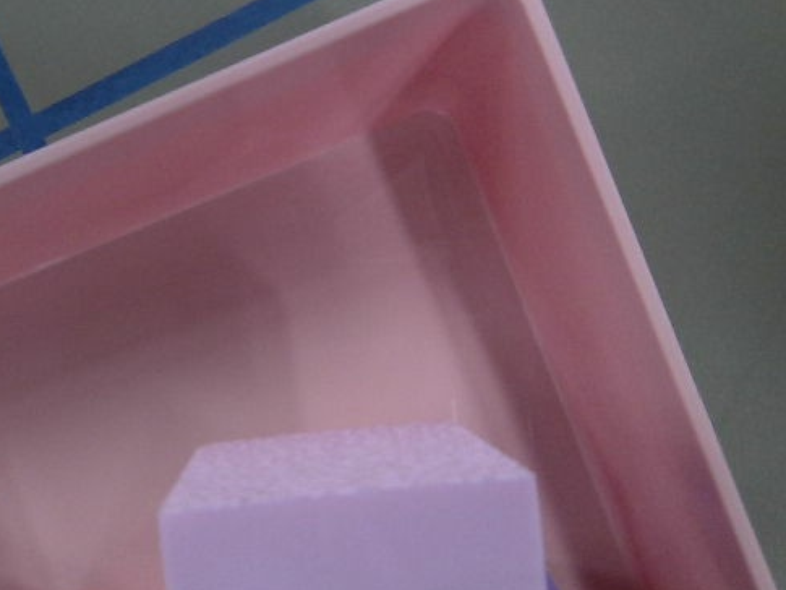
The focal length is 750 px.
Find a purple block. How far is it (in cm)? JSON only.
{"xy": [365, 556], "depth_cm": 10.4}
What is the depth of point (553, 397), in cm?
27.1
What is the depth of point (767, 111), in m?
0.262
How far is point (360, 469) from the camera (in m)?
0.114
